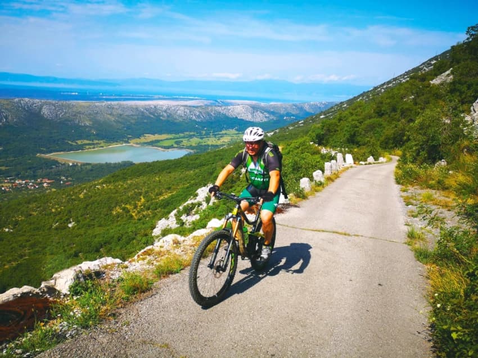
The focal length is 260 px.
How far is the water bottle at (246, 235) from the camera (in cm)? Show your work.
Opposite edges: (245, 225), (246, 244)
True span ≈ 32.9 cm
Apparent span = √((246 − 245)² + (244 − 225)²) = 19 px
Distance from the camera = focal length × true span / apparent span = 260 × 32.9 / 19 = 450.2 cm
